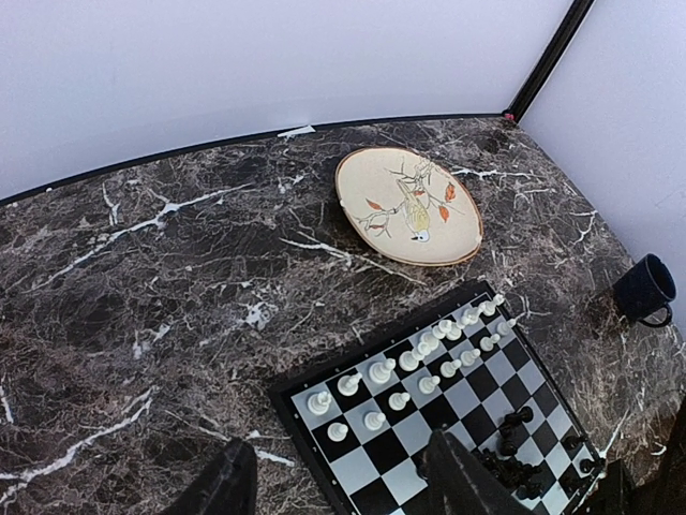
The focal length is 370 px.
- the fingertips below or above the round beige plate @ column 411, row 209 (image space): below
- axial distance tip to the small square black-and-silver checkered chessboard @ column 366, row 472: 11.0 cm
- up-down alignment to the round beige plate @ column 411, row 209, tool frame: down by 4.2 cm
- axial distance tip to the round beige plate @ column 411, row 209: 38.2 cm
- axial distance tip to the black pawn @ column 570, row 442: 14.1 cm
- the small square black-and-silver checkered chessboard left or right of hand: right
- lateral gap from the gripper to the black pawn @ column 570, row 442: right by 25.6 cm
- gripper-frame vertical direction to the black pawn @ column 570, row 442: down
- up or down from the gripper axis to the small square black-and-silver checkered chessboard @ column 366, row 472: down
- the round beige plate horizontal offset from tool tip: right by 9.3 cm
